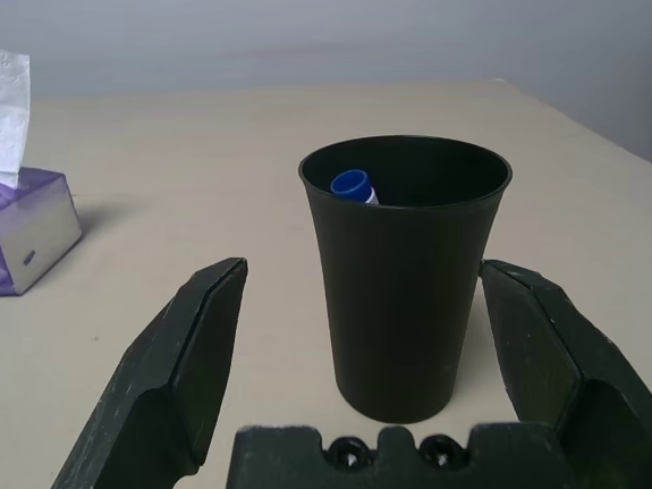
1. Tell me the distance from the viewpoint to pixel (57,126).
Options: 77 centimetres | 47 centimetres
77 centimetres
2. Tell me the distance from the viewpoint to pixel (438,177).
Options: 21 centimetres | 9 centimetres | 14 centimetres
21 centimetres
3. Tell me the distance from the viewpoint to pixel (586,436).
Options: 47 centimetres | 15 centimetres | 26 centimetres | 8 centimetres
8 centimetres
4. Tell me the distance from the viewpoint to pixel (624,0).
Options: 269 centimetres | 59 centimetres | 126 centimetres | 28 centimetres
126 centimetres
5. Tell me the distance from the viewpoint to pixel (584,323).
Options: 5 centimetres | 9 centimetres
9 centimetres
